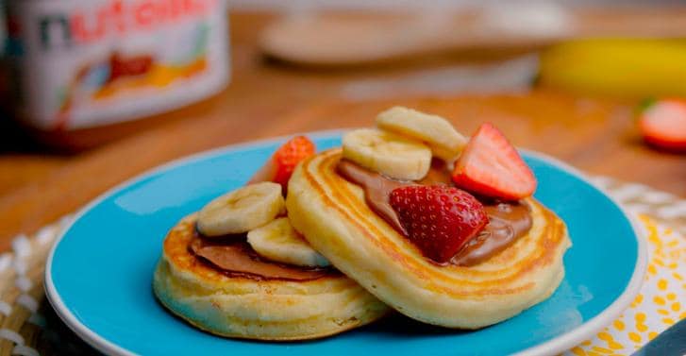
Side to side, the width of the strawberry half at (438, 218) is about 3.1 cm.
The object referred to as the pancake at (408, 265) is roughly 9.2 cm long.
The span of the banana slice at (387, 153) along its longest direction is 3.3 cm.
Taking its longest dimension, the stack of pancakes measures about 13.7 cm.
